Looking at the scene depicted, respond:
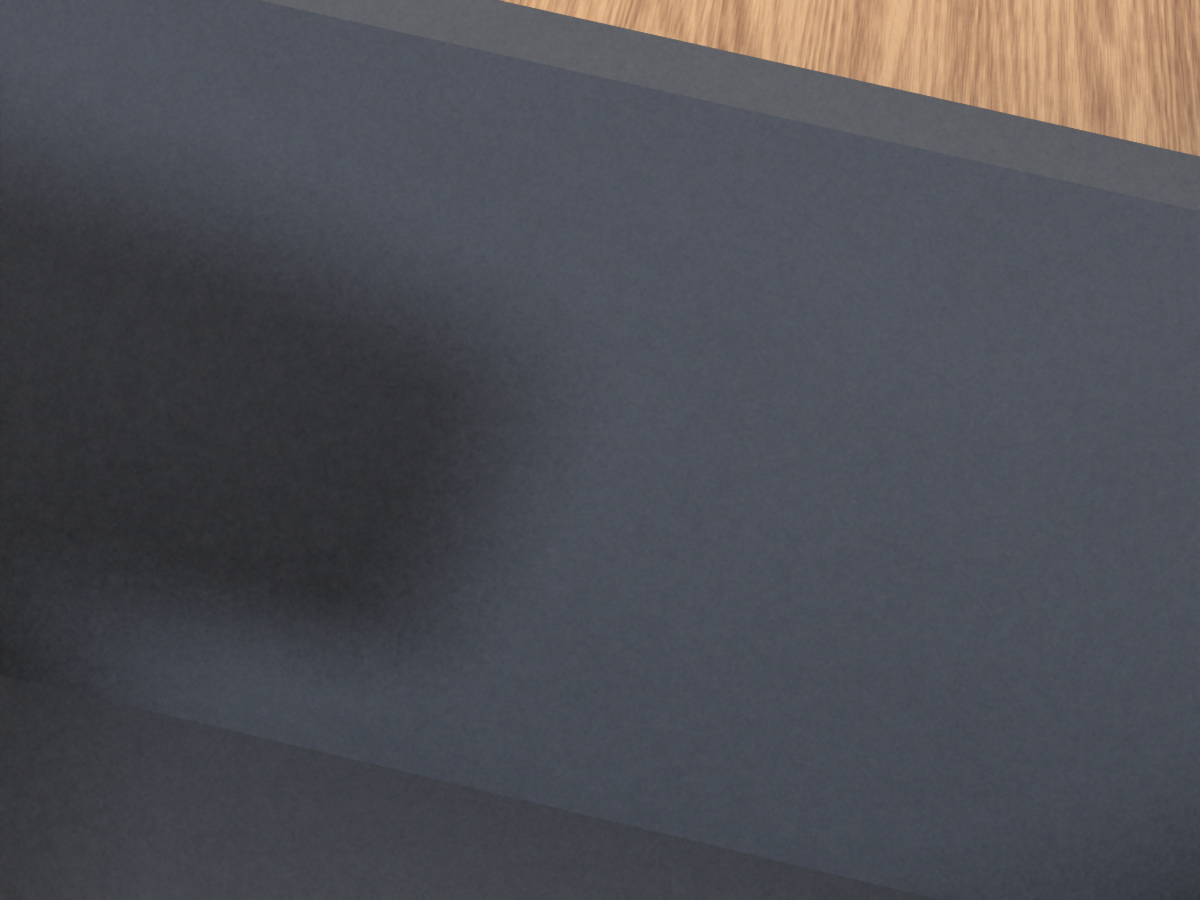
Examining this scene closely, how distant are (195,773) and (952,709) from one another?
0.442ft

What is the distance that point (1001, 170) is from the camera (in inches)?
6.85

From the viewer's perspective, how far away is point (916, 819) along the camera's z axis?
11.17 inches

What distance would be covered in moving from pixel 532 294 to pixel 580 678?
8.7 cm

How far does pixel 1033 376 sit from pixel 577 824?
14.3 cm

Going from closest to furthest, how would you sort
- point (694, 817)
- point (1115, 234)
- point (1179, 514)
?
point (1115, 234)
point (1179, 514)
point (694, 817)

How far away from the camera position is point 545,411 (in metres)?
0.219

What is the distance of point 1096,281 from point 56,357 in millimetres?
136

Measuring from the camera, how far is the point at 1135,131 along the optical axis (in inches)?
17.40

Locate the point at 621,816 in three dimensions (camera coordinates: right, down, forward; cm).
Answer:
(0.4, 6.5, 30.5)

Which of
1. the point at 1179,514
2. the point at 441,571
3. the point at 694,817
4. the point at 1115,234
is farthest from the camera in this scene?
the point at 694,817

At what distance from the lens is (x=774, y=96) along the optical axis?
6.94 inches

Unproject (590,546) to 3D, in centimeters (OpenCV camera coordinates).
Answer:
(-0.1, 1.4, 24.1)

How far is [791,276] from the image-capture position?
0.629 ft

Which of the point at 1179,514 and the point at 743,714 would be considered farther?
the point at 743,714

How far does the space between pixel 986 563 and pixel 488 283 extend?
76 mm

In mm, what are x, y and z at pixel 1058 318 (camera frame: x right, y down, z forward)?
(50, -14, 189)

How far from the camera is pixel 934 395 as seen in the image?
0.202m

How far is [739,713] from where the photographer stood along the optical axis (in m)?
0.269

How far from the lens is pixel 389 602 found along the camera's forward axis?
0.264 m

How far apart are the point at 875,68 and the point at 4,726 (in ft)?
0.889

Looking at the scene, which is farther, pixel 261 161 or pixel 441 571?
pixel 441 571

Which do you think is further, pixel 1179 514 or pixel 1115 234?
pixel 1179 514
